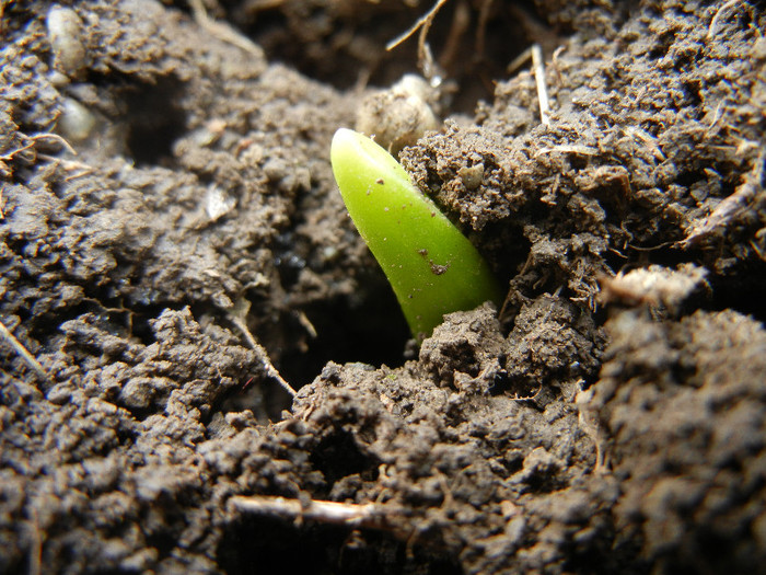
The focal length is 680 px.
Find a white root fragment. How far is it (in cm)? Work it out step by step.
Location: (314, 510)
Edges: (229, 502), (385, 517)
Size in the image = √((385 − 229)² + (517 − 502)²) = 157 px
Physical size ≈ 1.4 cm
Depth = focal length × physical size ÷ size in the image = 680 × 1.4 ÷ 157 = 6.1 cm
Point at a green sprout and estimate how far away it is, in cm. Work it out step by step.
Location: (409, 236)
Edges: (335, 133), (462, 308)
Size in the image = √((462 − 335)² + (308 − 133)²) = 216 px
Physical size ≈ 2.3 cm
Depth = focal length × physical size ÷ size in the image = 680 × 2.3 ÷ 216 = 7.2 cm
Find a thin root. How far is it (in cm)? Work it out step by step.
Location: (262, 355)
Edges: (231, 314), (293, 397)
Size in the image = √((293 − 231)² + (397 − 314)²) = 104 px
Physical size ≈ 1.1 cm
Depth = focal length × physical size ÷ size in the image = 680 × 1.1 ÷ 104 = 7.2 cm
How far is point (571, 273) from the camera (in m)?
0.069
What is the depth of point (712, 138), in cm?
6.5
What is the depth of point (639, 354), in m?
0.055
